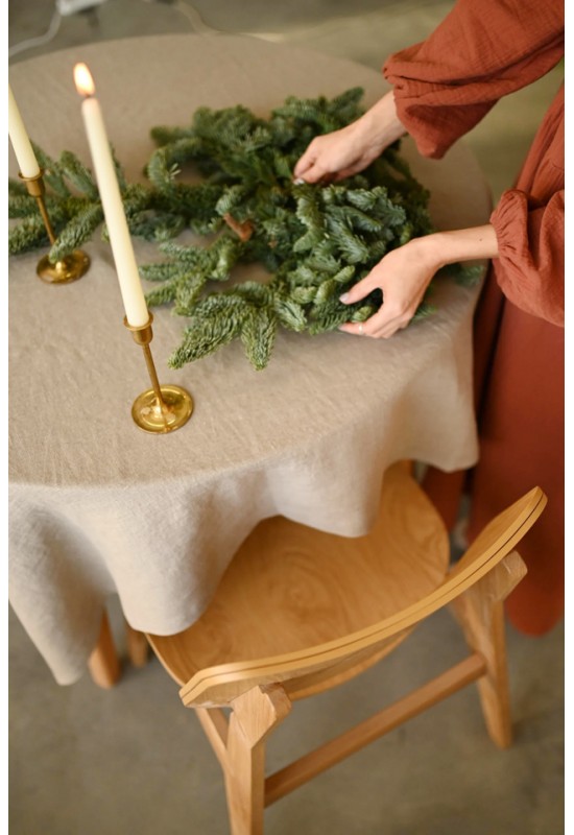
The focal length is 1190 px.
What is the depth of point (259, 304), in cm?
151.7
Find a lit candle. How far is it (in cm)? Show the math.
Position in the image: (112, 201)
Endpoints: (80, 64), (139, 325)
Apparent size = sqrt((139 - 80)**2 + (325 - 64)**2) = 268 px
Real size ~ 26.9 cm
Distance from the camera = focal length * real size / apparent size = 1190 * 26.9 / 268 = 119.4 cm
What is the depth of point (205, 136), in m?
1.743
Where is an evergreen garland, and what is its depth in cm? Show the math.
Position in the image: (246, 222)
Endpoints: (8, 210), (475, 272)
Apparent size = sqrt((475 - 8)**2 + (272 - 210)**2) = 471 px
Real size ~ 63.0 cm
Distance from the camera = focal length * real size / apparent size = 1190 * 63.0 / 471 = 159.2 cm
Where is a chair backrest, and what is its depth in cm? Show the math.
Position in the image: (374, 635)
Endpoints: (186, 704), (546, 500)
Apparent size = sqrt((546 - 186)**2 + (704 - 500)**2) = 414 px
Real size ~ 45.0 cm
Distance from the camera = focal length * real size / apparent size = 1190 * 45.0 / 414 = 129.3 cm
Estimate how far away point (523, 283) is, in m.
1.440
